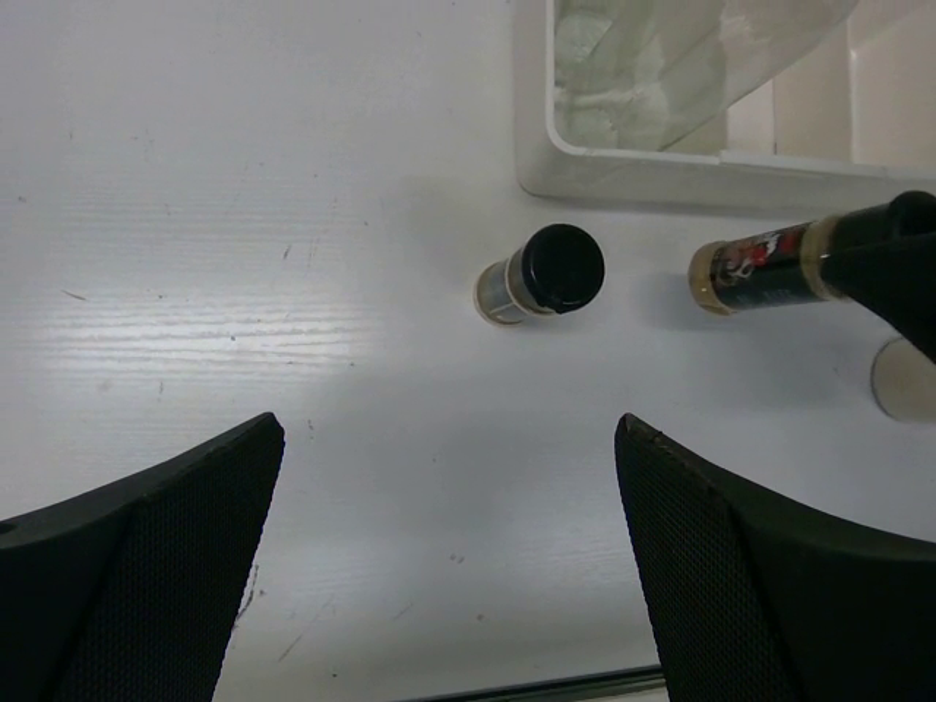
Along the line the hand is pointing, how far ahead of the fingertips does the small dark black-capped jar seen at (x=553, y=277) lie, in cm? 11.3
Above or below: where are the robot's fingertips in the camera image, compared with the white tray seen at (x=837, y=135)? below
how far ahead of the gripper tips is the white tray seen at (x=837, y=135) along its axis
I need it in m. 0.252
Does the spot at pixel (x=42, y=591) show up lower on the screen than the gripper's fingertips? yes
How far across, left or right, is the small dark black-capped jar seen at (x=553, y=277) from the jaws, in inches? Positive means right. +1.7
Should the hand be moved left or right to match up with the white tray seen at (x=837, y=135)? right
